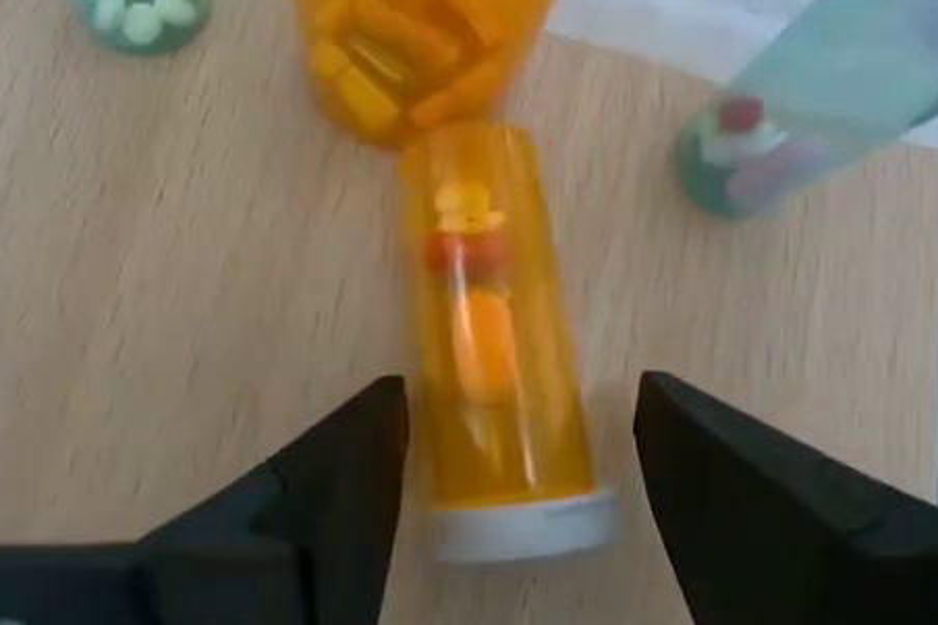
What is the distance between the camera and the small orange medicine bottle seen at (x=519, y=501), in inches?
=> approx. 4 inches
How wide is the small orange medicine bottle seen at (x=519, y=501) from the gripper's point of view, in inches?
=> approx. 1 inch
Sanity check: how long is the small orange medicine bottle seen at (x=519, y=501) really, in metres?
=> approx. 0.06 metres
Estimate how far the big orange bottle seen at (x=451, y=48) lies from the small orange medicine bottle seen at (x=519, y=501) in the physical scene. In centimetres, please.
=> approx. 6 centimetres
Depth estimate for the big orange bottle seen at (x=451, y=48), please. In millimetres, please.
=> approx. 87 millimetres
